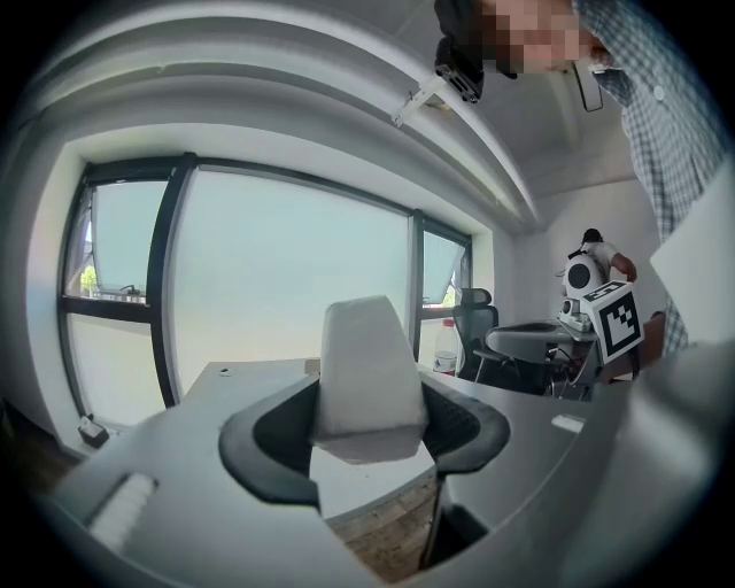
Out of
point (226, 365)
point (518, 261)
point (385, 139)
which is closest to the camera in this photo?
point (226, 365)

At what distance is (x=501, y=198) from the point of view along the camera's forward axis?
51.84 inches

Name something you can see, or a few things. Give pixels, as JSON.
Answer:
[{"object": "packet", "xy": [365, 374]}]

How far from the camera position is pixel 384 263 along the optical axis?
135.0 centimetres

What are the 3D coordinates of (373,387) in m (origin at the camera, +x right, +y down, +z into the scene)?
(0.003, 0.054, 0.088)

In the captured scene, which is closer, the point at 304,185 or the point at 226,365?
the point at 226,365

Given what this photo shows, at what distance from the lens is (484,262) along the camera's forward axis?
1.733 meters

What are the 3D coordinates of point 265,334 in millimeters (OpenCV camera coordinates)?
(-597, 256, 903)

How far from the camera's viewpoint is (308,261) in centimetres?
104.0

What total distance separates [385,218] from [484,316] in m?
1.199

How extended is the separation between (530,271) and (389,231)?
89.03 inches

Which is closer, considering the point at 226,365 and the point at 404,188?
the point at 226,365

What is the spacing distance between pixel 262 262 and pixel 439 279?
66.51 inches

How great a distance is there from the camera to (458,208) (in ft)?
4.291

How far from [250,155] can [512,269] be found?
10.325 ft

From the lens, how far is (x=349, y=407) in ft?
0.269

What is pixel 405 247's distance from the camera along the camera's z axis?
147.6 centimetres

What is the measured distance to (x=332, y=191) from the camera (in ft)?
3.575
